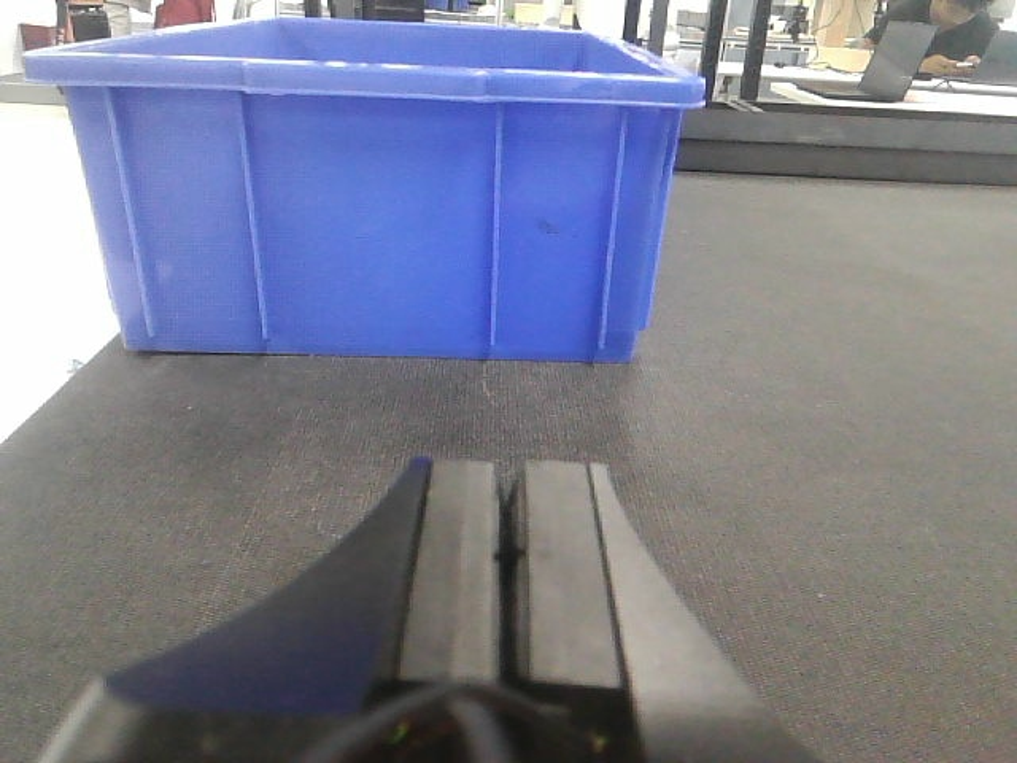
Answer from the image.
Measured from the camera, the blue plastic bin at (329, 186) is 16.9 in away.
